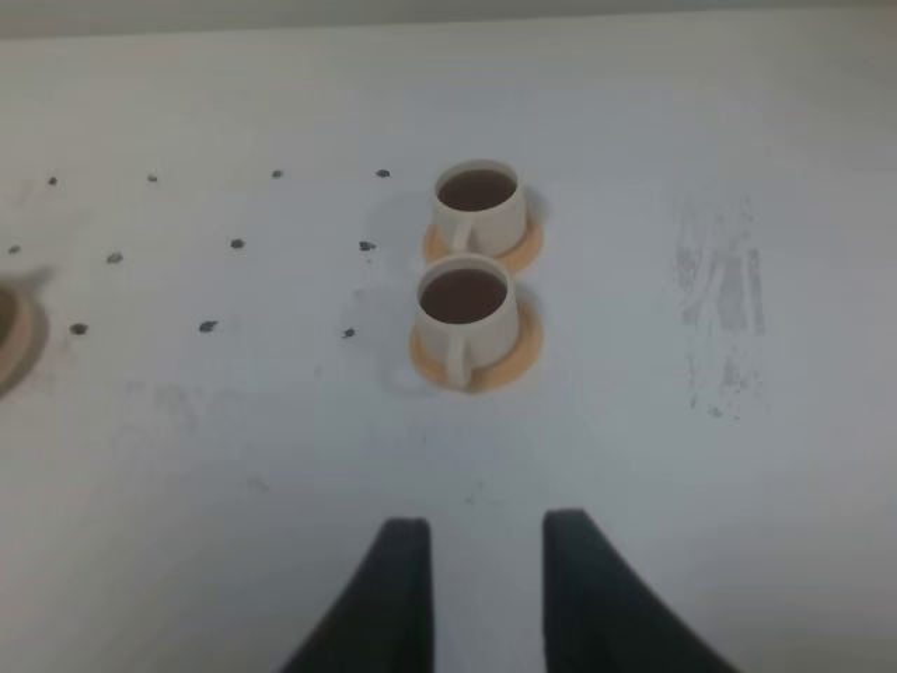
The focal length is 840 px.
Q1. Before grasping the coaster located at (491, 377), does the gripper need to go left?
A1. No

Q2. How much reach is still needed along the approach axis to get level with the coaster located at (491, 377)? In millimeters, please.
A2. 304 millimeters

